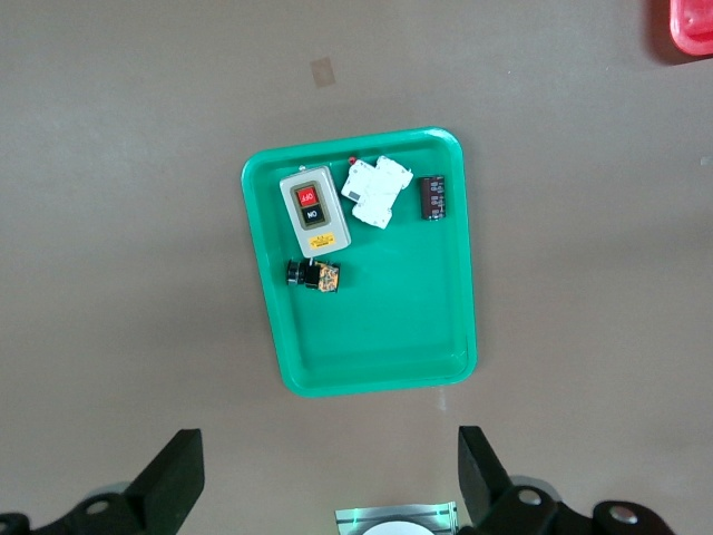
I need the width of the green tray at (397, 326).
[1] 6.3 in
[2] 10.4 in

[2]

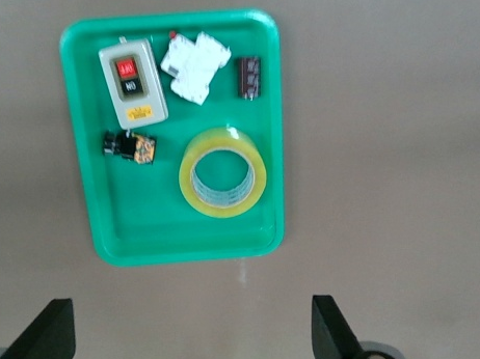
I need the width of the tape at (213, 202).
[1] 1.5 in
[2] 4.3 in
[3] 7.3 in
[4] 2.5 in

[2]

